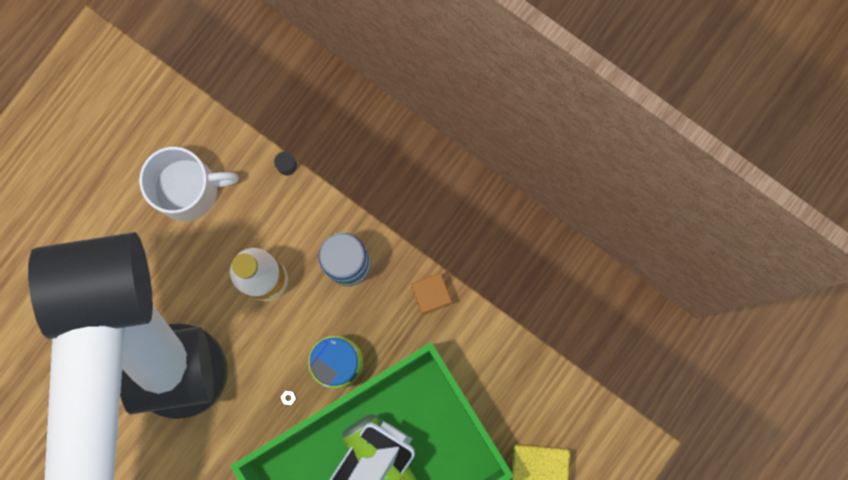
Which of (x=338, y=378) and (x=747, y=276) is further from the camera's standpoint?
(x=747, y=276)

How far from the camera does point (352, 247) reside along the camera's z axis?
71.46 inches

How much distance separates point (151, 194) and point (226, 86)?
0.859 metres

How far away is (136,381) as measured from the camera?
5.702 feet

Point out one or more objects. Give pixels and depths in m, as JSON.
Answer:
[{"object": "jar", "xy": [335, 362], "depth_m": 1.839}, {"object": "cube", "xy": [431, 293], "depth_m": 1.906}]

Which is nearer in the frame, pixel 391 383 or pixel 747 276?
pixel 391 383

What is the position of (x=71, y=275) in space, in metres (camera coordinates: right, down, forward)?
(-0.356, 0.036, 1.439)

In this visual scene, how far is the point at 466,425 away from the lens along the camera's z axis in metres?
1.928

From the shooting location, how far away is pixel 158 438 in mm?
1932

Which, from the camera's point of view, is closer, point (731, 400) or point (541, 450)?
point (541, 450)

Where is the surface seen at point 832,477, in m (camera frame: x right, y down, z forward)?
(0.765, 0.445, 2.669)

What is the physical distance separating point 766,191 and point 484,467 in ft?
1.858

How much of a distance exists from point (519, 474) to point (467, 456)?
0.079 m

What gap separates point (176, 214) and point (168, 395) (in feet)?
0.816

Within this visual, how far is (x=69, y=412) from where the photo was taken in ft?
4.894

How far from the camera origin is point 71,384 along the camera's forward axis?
4.861ft

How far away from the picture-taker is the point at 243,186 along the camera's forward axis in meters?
1.965

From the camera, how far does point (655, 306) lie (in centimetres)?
270.3
